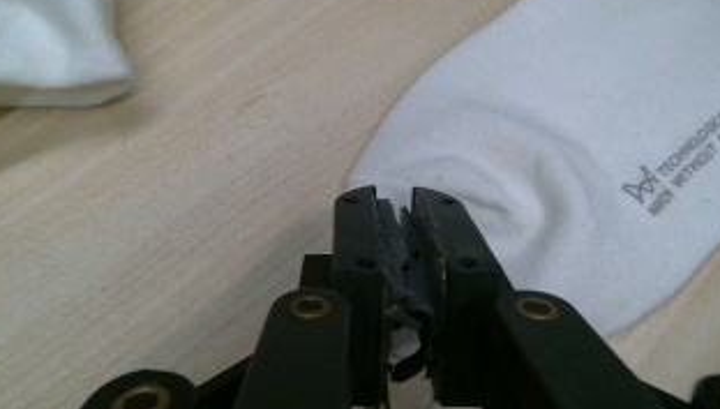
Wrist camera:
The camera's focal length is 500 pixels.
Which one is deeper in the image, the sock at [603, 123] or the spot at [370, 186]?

The sock at [603, 123].

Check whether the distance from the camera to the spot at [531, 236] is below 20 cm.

Yep.

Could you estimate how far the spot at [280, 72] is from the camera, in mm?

131 mm.

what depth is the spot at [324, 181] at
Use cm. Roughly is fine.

12 cm.

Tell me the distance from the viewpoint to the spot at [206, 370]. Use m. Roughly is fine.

0.10 m.

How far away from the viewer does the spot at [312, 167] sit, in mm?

122 mm.

